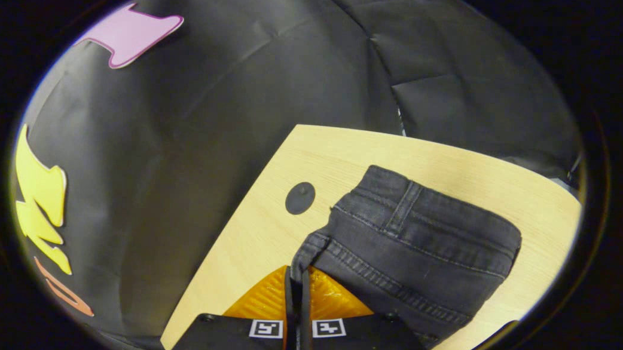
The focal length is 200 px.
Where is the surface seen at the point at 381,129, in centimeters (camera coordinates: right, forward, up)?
(23.7, 60.9, 17.3)

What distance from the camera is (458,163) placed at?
0.181m

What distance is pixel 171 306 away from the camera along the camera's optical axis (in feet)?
1.111

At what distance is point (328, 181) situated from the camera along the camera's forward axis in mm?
289

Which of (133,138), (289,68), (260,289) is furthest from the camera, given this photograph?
(289,68)

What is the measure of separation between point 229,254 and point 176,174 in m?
0.210

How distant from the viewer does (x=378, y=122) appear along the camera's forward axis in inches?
22.97

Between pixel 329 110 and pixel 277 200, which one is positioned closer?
pixel 277 200

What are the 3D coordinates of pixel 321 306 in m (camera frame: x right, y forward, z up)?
(0.007, 0.079, -0.077)

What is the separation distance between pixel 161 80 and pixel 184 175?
0.223 meters

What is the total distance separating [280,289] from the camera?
0.096 meters

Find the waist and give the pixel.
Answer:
(439, 226)

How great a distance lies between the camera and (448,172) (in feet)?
0.606

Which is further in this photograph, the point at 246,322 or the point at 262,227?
the point at 262,227

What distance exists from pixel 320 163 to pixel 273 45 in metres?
0.323

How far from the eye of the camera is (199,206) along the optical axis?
0.366m

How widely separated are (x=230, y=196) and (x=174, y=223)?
148mm

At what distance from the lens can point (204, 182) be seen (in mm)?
361
